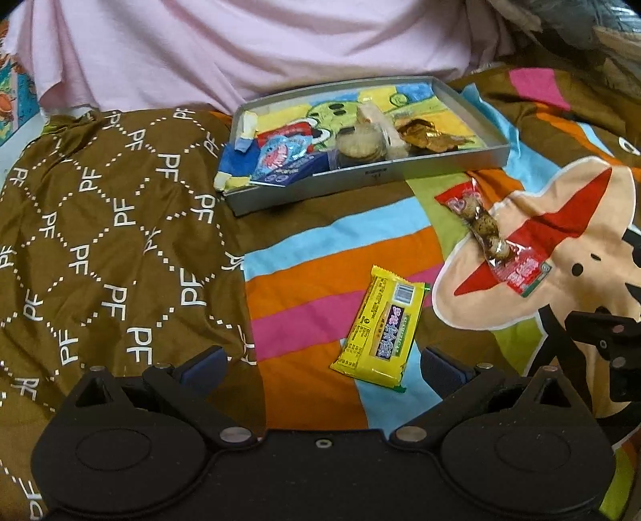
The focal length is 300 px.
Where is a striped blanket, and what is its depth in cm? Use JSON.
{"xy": [320, 256], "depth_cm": 27.8}
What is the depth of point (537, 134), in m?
0.301
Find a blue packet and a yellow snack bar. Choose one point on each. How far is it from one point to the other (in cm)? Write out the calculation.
Blue packet: pixel (280, 154), depth ≈ 32.0 cm
Yellow snack bar: pixel (379, 328), depth ≈ 23.0 cm
Gap across the image ≈ 20.2 cm
Depth gap = 32.0 - 23.0 = 9.0 cm
Straight-line distance = √(gap across the image² + depth gap²) = √(20.2² + 9.0²) = 22.1 cm
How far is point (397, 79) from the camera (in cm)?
42.2
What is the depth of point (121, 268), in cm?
24.1
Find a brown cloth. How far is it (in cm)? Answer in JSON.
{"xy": [100, 225], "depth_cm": 24.5}
